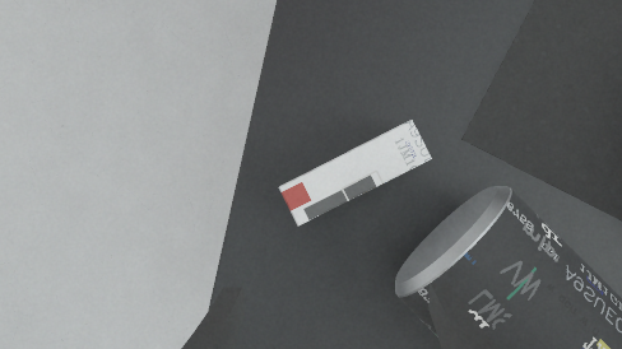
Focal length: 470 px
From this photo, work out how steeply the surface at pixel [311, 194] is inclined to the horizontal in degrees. 0
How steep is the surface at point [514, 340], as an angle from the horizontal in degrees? 20
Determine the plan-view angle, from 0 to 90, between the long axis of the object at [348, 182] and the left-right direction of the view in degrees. 27
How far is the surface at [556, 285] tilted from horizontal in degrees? 24
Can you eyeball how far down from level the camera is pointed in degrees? 83
